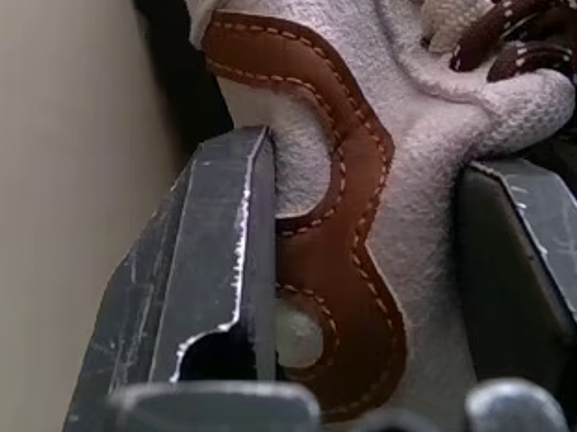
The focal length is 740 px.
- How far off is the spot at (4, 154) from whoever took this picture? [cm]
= 11.4
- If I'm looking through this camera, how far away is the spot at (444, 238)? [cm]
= 9.5
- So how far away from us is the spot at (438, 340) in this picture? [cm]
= 9.7
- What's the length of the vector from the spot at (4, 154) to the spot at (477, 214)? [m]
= 0.072
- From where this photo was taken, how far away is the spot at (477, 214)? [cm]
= 8.7
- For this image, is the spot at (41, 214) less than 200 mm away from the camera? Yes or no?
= yes
